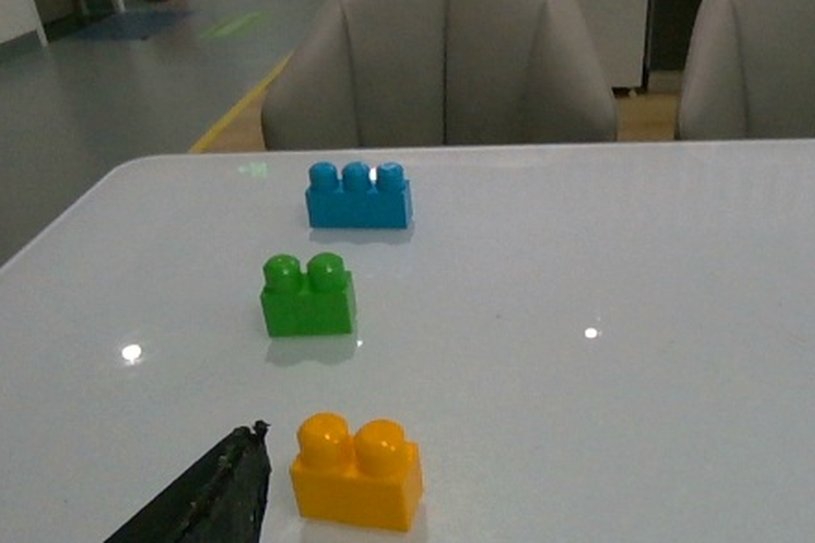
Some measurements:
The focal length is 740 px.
Q: How wide does the small plastic yellow block measure in inches?
A: 2.7 inches
